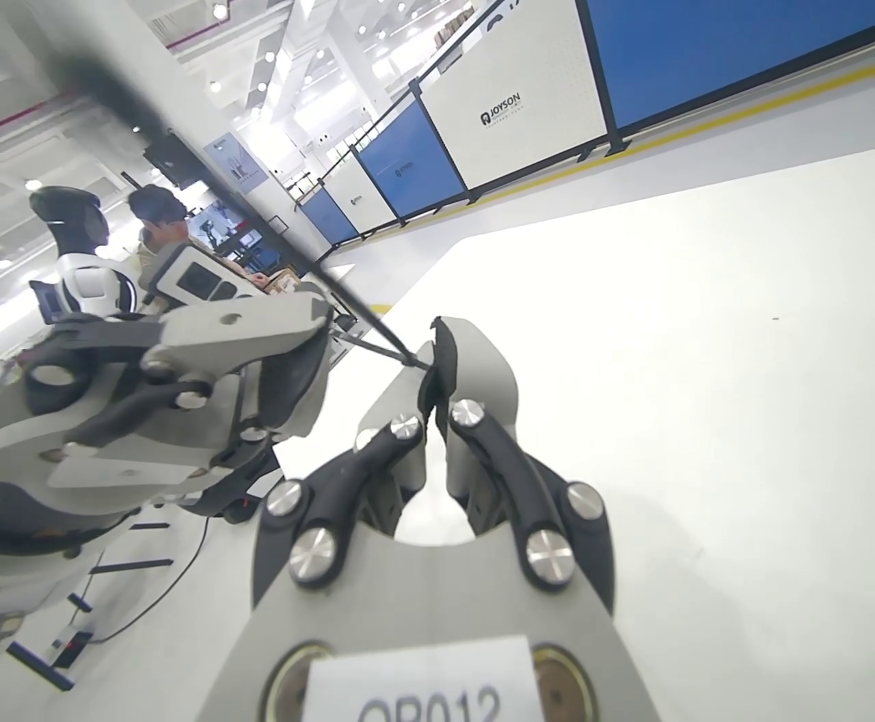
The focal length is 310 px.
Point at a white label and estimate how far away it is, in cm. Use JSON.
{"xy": [484, 680], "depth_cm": 4.3}
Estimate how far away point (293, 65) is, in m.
4.140
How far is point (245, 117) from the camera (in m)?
4.188
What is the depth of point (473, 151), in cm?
228.5
